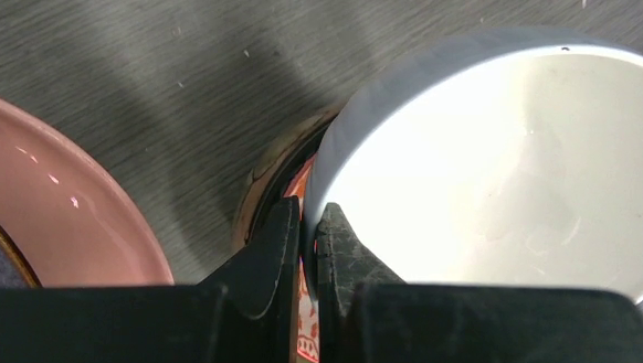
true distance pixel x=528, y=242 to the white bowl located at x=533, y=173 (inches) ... 1.1
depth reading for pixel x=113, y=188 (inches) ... 6.0
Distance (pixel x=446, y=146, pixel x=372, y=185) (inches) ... 1.1
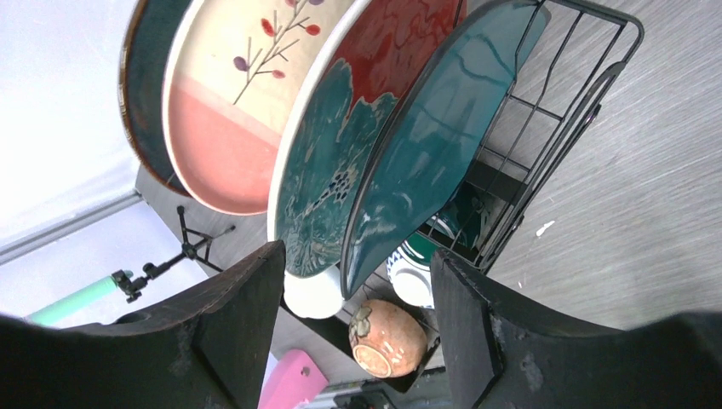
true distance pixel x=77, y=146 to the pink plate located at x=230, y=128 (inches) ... 25.6
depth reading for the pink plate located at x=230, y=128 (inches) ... 9.5
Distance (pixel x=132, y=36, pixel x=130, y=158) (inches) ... 31.6
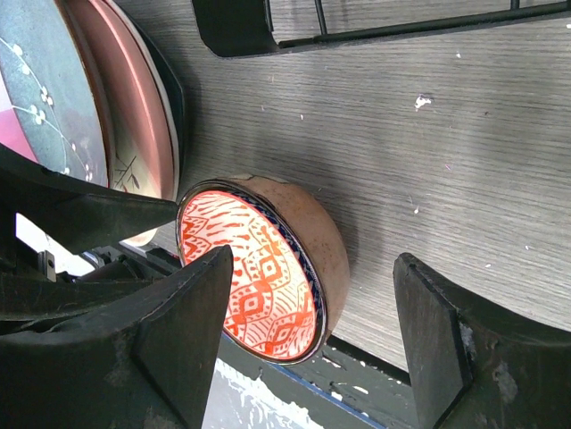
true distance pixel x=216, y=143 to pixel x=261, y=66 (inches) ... 3.3
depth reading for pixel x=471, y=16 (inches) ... 6.3
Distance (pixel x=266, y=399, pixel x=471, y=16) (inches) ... 15.5
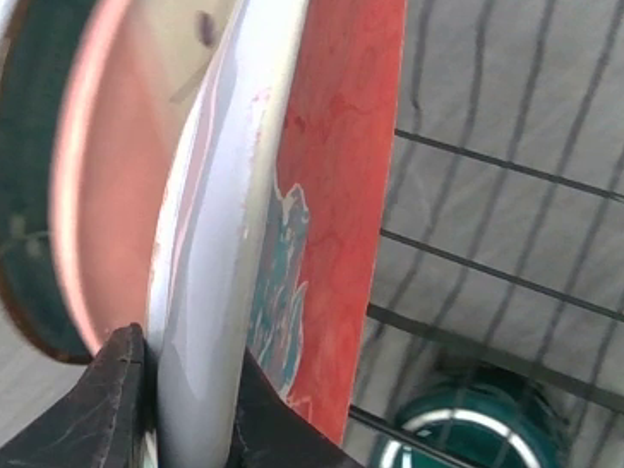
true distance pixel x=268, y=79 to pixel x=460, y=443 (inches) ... 10.5
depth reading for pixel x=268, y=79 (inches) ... 4.0
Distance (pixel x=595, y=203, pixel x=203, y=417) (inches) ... 14.4
